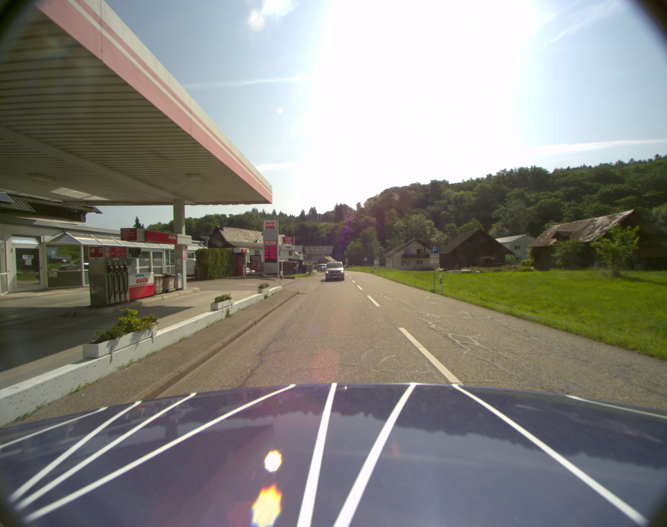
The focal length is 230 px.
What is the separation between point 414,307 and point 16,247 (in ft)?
60.1

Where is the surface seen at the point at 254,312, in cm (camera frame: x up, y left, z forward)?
(-157, 271, 790)

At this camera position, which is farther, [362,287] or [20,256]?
[362,287]

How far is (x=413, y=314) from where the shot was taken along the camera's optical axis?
859cm

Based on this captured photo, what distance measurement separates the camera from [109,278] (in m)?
7.40

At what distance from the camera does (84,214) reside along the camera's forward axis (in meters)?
24.3

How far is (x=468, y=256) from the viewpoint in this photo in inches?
1640

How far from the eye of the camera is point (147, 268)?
1718 cm

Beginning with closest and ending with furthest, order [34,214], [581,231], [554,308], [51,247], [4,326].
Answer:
[4,326] → [554,308] → [51,247] → [34,214] → [581,231]

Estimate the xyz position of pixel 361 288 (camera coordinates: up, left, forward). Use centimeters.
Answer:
(-178, -215, 1898)

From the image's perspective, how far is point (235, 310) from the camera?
7187mm

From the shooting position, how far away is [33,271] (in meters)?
11.4

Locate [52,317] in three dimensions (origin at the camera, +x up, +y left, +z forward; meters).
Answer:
(-1.63, 8.89, 7.37)

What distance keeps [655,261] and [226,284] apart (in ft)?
145

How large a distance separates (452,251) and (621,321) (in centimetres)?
3874

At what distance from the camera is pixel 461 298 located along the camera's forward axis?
14033 millimetres

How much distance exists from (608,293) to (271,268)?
25.7 meters

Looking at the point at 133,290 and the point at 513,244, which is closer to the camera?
the point at 133,290

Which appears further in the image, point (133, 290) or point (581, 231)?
point (581, 231)

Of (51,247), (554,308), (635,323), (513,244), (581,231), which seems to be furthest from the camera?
(513,244)

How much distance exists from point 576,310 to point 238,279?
72.2ft

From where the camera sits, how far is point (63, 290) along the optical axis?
12.3 meters

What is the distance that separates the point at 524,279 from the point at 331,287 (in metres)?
17.3
